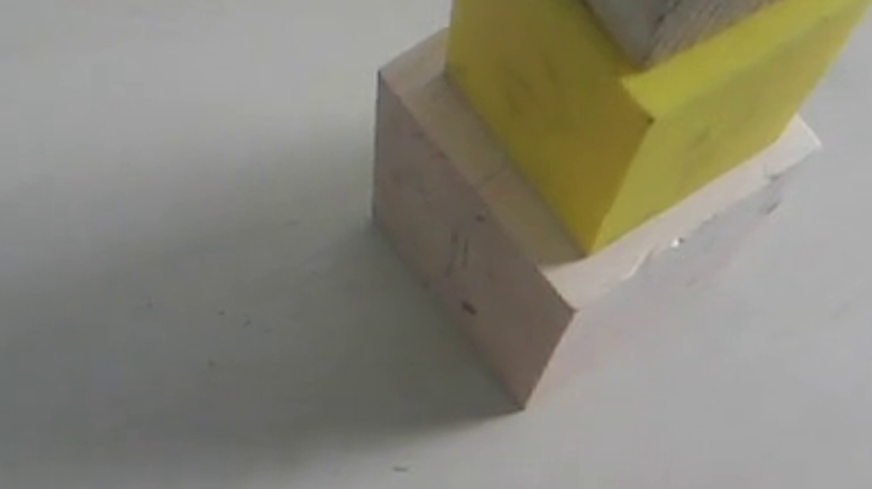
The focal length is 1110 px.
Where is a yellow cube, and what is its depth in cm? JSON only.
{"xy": [612, 141], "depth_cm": 21.8}
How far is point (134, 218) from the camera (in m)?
0.333
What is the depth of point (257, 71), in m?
0.355
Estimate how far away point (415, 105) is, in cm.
26.7
